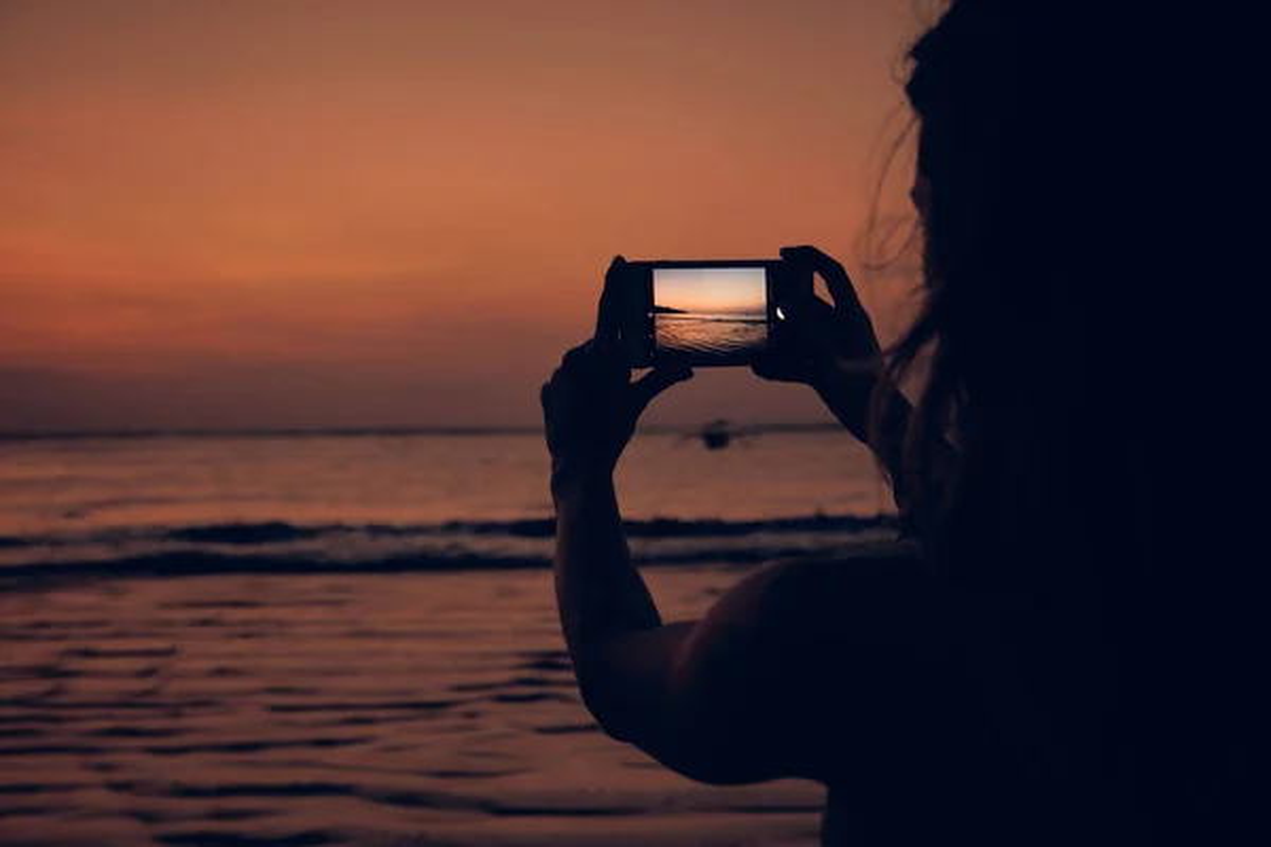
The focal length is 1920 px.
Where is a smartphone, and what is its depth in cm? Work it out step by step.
Pixel: (704, 310)
Endpoints: (623, 320), (810, 291)
Apparent size = sqrt((810 - 623)**2 + (320 - 291)**2) = 189 px
Physical size ~ 14.0 cm
Distance = focal length * physical size / apparent size = 1920 * 14.0 / 189 = 142.2 cm
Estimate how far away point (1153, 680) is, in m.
0.925
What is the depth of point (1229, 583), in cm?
92.0
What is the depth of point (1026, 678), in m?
0.931
